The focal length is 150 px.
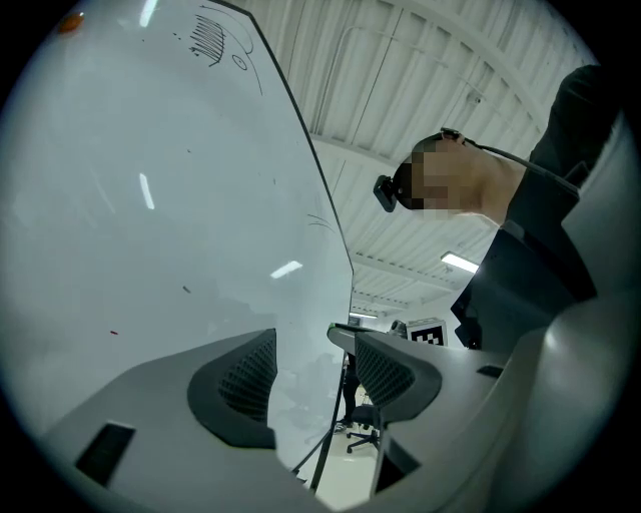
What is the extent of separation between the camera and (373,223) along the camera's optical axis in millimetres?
2087

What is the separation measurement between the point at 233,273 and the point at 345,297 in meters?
0.62

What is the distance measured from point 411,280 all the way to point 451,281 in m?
1.12

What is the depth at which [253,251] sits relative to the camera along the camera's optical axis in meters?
0.20

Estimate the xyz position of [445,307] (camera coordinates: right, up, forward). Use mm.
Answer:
(3125, -1318, 3017)

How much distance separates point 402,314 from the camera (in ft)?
14.18

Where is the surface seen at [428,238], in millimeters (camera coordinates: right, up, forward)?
(1700, 240, 2067)

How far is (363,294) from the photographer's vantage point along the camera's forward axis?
426.4 centimetres

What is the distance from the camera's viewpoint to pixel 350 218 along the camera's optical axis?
2.10 meters

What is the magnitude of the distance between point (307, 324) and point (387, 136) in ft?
5.43

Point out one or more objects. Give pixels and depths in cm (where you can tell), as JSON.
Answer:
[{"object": "lit fluorescent strip light", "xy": [460, 264], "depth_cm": 181.3}, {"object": "white ribbed panel ceiling", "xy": [421, 71]}]

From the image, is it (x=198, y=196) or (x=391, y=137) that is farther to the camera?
(x=391, y=137)

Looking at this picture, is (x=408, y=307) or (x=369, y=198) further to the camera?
(x=408, y=307)

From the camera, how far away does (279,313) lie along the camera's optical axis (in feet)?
0.79

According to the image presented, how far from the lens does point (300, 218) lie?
32.4cm

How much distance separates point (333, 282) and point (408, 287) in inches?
144.43

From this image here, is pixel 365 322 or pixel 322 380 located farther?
pixel 365 322

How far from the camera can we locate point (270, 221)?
23.0 centimetres
